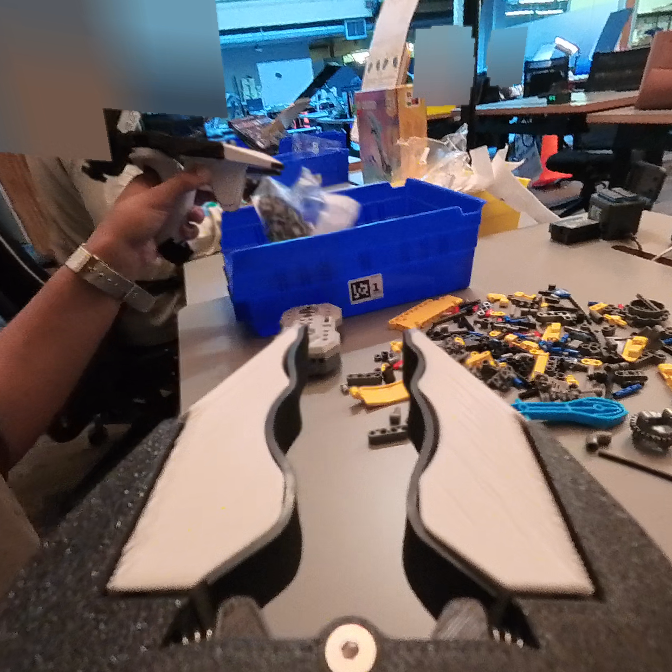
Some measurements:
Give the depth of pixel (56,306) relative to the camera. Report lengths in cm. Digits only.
42.1

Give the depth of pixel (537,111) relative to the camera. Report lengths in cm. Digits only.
230.4

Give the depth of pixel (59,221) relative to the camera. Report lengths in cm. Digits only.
92.4

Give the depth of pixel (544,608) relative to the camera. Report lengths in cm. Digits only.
5.6

